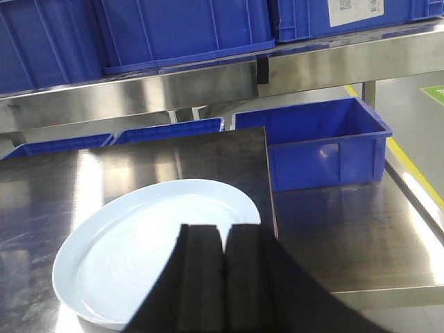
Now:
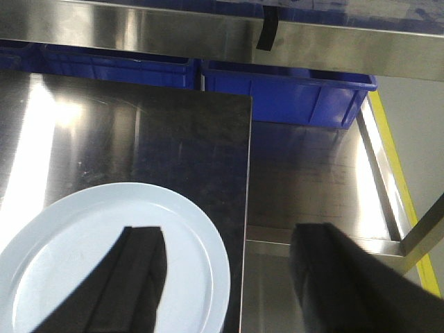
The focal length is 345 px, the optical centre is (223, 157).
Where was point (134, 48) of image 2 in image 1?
[164, 108]
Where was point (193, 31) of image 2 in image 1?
[205, 83]
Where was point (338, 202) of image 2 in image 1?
[390, 245]
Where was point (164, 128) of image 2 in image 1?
[194, 156]
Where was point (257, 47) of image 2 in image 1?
[257, 83]
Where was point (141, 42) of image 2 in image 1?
[168, 102]
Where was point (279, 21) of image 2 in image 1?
[269, 58]
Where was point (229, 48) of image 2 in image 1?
[236, 89]
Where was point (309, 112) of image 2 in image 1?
[337, 170]
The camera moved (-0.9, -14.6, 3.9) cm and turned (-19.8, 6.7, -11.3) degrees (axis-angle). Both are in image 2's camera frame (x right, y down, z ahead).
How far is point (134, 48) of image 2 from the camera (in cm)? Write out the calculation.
In image 1: (164, 108)
Lens distortion: small
With the camera's turn undone = (164, 108) rotated by (19.8, -6.7, 11.3) degrees = (136, -46)
Parallax in y = -46 - 48 = -94 px
Pixels from centre = -46 - 157 = -203 px
Depth = (focal length * move down - pixels from centre * move ahead) / parallax = (345 * (-14.6) - (-203) * 3.9) / (-94) = (-5037 - (-791.7)) / (-94) = -4245.3 / (-94) = 45.2 cm
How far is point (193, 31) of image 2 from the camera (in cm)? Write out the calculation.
In image 1: (205, 83)
Lens distortion: small
With the camera's turn undone = (205, 83) rotated by (19.8, -6.7, 11.3) degrees = (189, -66)
Parallax in y = -66 - 31 = -97 px
Pixels from centre = -66 - 157 = -223 px
Depth = (focal length * move down - pixels from centre * move ahead) / parallax = (345 * (-14.6) - (-223) * 3.9) / (-97) = (-5037 - (-869.7)) / (-97) = -4167.3 / (-97) = 43.0 cm
